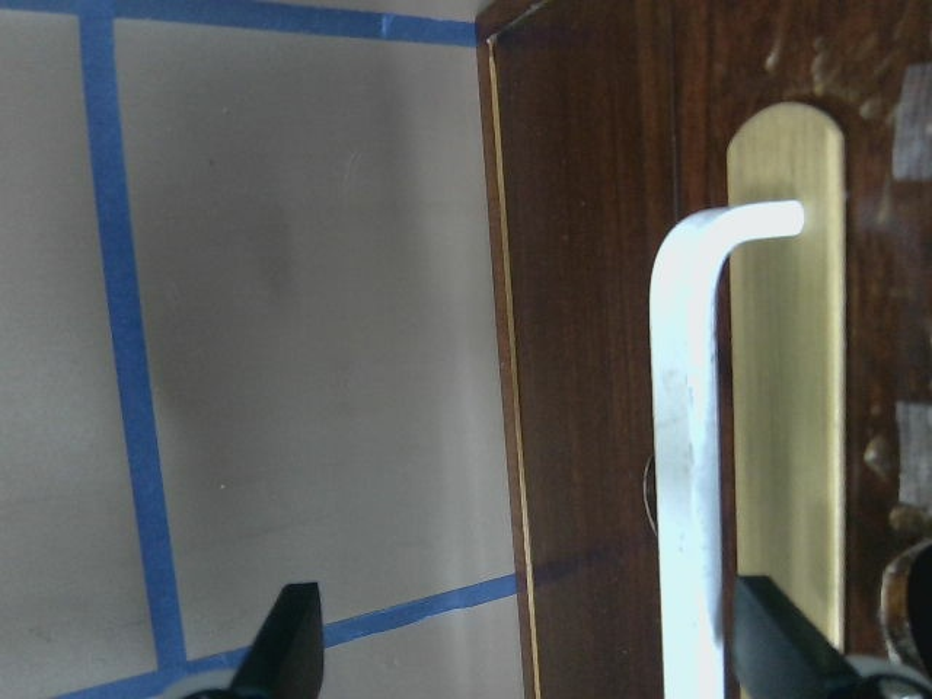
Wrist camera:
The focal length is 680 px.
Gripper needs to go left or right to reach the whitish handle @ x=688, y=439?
Right

